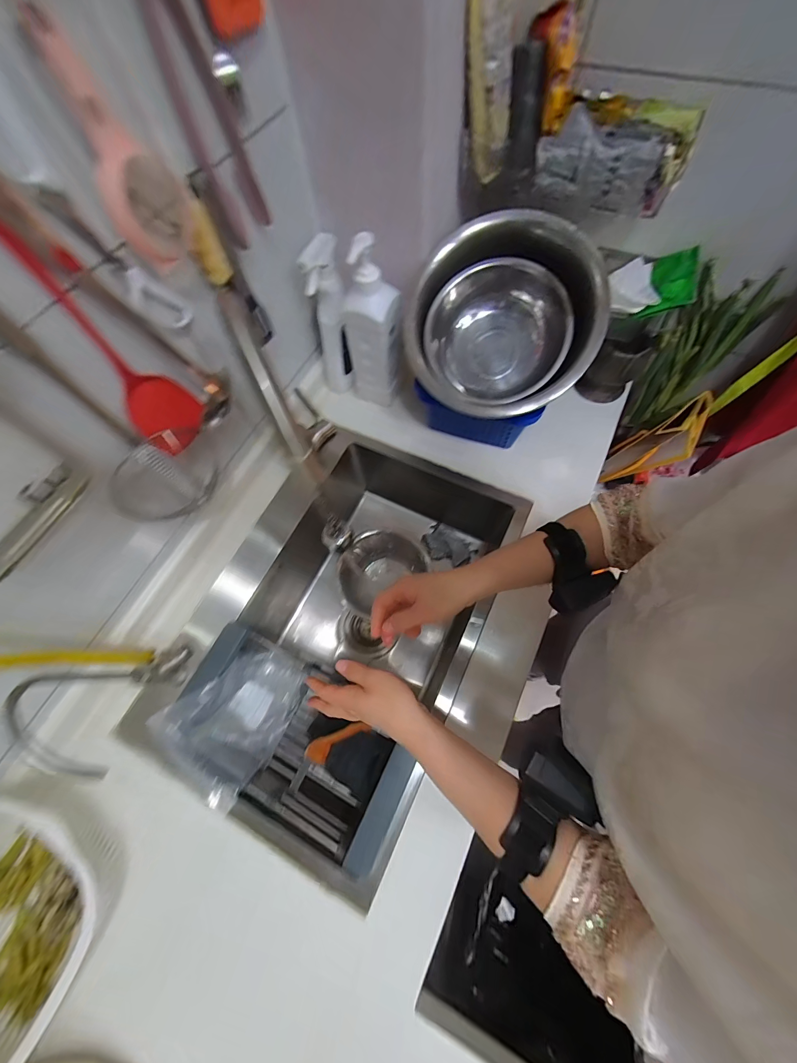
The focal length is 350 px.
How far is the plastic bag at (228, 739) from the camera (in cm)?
56.1
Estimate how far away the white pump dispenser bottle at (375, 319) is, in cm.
61.1
